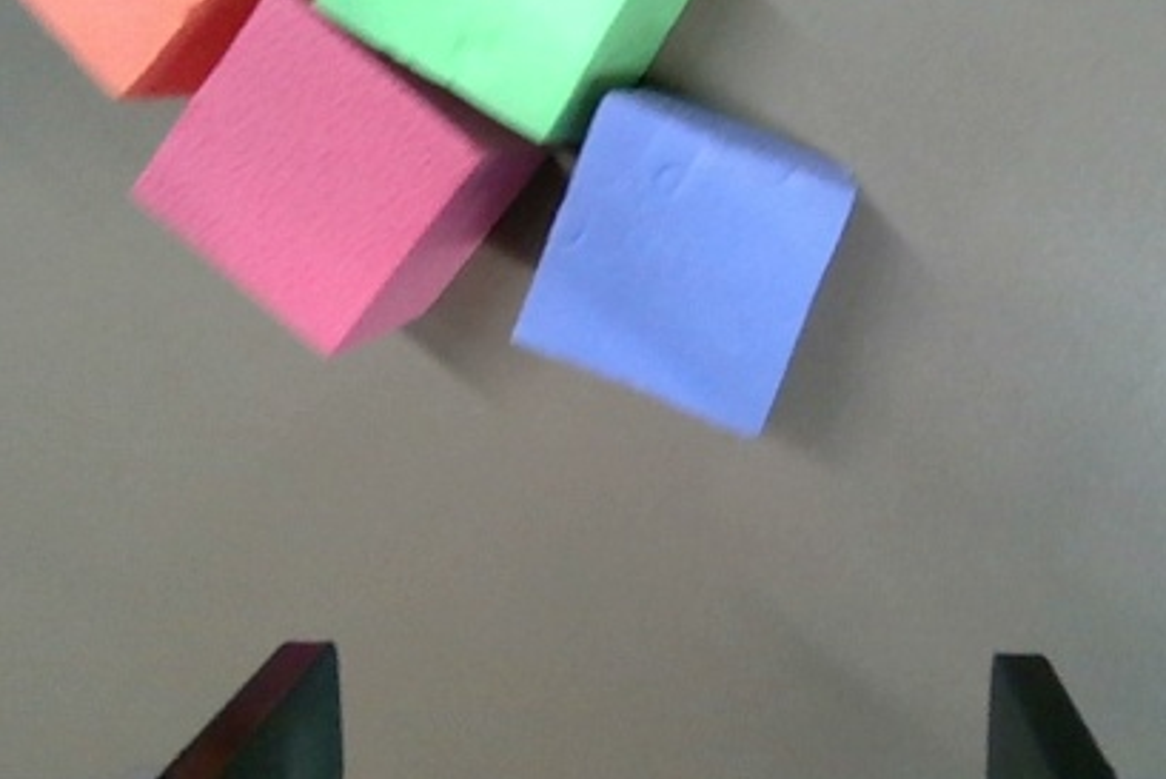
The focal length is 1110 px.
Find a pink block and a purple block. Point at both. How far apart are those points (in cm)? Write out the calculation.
Pink block: pixel (337, 186), depth ≈ 24.5 cm
Purple block: pixel (699, 223), depth ≈ 24.1 cm
Gap across the image ≈ 8.1 cm
Depth gap = 24.5 − 24.1 = 0.4 cm
Distance = √(gap across the image² + depth gap²) = √(8.1² + 0.4²) = 8.1 cm
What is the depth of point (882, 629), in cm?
31.6
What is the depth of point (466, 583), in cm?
32.4
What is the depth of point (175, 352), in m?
0.318
